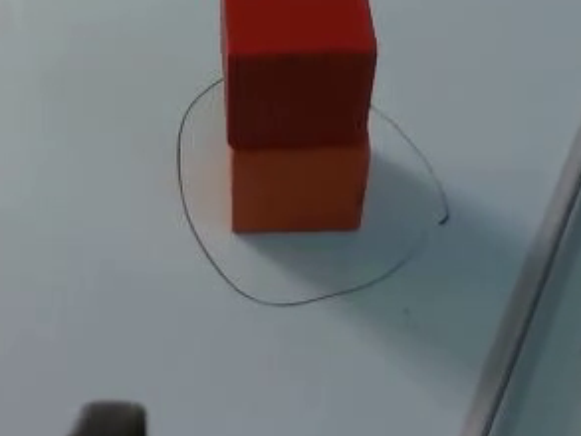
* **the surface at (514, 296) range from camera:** 46.0 centimeters
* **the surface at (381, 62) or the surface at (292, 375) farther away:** The surface at (381, 62)
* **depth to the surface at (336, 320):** 45.2 centimeters
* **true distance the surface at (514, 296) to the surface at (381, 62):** 13.1 centimeters
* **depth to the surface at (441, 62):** 53.6 centimeters
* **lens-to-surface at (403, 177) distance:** 49.5 centimeters
